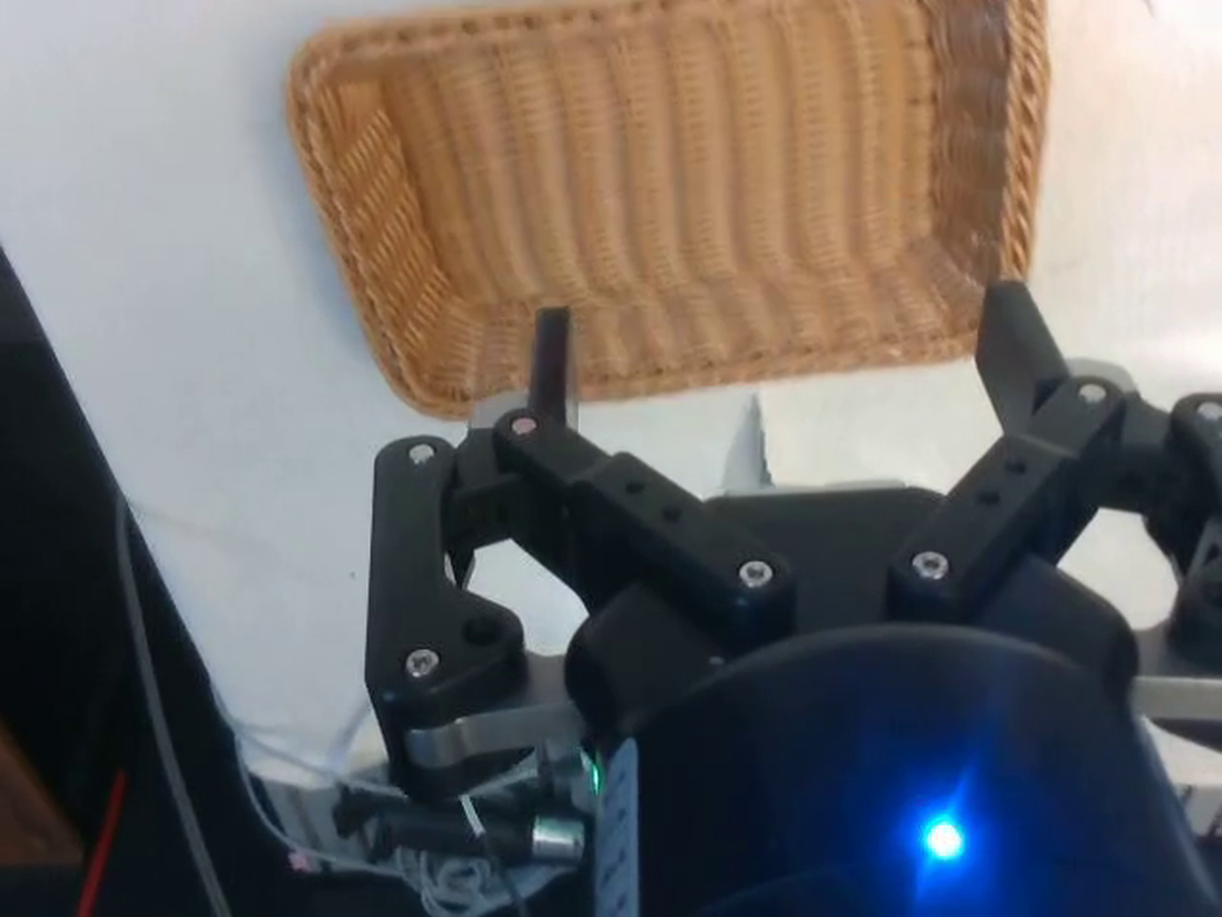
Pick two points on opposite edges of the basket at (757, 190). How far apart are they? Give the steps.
Real size ≈ 29.7 cm
Edge pixels: (324, 222), (1037, 173)
Size in pixels = √((1037 − 324)² + (222 − 173)²) = 715 px
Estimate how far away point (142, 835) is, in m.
1.095
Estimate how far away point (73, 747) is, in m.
1.077
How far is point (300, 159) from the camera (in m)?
0.470
